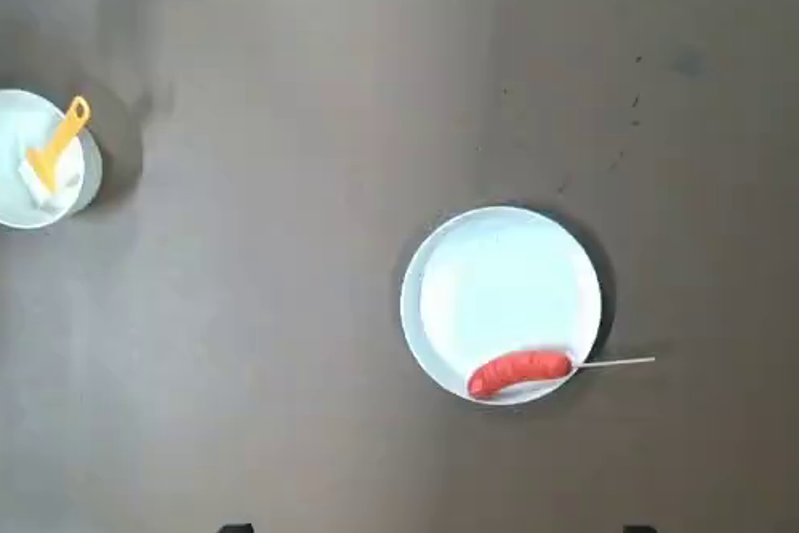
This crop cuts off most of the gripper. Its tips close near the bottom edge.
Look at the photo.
In the approach direction, what's the distance between the fingertips and the white plate near (x=501, y=280) in cm? A rough figure will do. Say it as you would aloud.
forty-three centimetres
left/right + up/down from the gripper's centerline to the white plate near (x=501, y=280)
(in cm) A rough figure will do. Say it as you would aloud.
three centimetres to the right, then four centimetres up
How far is it, along the gripper's heading, from the fingertips to the sausage in cm? A rough figure will do. Say it as you would aloud.
forty-one centimetres
left shift needed to align gripper with the sausage?
nope
